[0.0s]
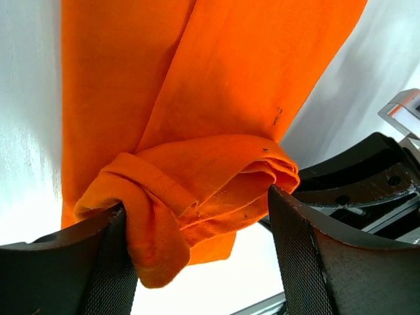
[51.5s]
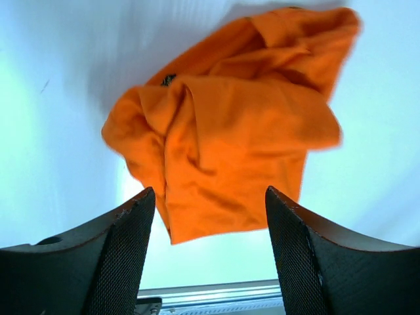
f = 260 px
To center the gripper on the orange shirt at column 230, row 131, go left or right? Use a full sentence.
Horizontally, the orange shirt at column 230, row 131 is offset from the gripper to the right.
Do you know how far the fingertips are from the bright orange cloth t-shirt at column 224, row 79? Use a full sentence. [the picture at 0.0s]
The bright orange cloth t-shirt at column 224, row 79 lies roughly 6.4 centimetres from the fingertips.
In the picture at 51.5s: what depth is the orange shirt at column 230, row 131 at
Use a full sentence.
The depth of the orange shirt at column 230, row 131 is 16.0 centimetres.
